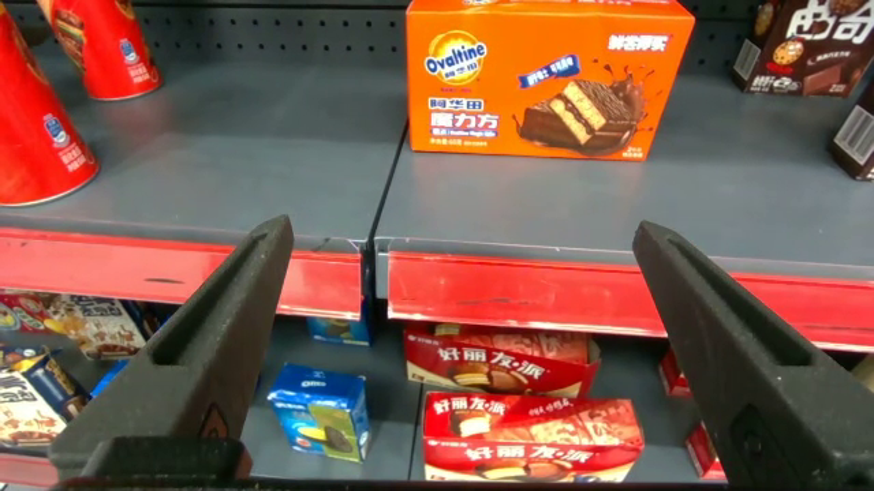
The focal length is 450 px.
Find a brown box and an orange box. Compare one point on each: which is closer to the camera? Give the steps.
Brown box: at (806, 49), depth ≈ 37.4 cm
Orange box: at (548, 75), depth ≈ 28.1 cm
Compare the depths: 28.1 < 37.4
Closer to the camera: orange box
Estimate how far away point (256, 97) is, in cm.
41.0
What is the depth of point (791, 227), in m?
0.262
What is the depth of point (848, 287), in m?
0.232
